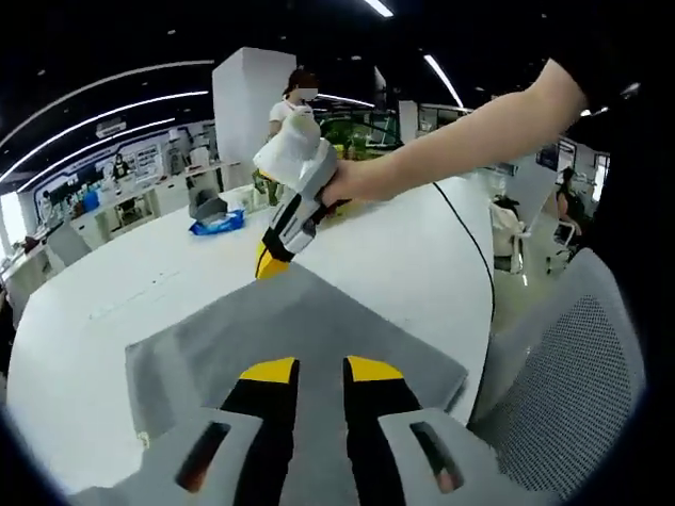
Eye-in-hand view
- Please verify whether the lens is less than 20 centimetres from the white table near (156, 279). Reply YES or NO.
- NO.
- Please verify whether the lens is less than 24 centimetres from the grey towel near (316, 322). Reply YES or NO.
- NO.
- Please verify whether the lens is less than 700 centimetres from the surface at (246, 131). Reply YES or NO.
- YES.
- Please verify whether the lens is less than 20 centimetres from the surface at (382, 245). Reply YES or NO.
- NO.
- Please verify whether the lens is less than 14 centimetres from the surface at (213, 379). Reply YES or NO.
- NO.
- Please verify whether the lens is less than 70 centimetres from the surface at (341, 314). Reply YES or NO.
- YES.
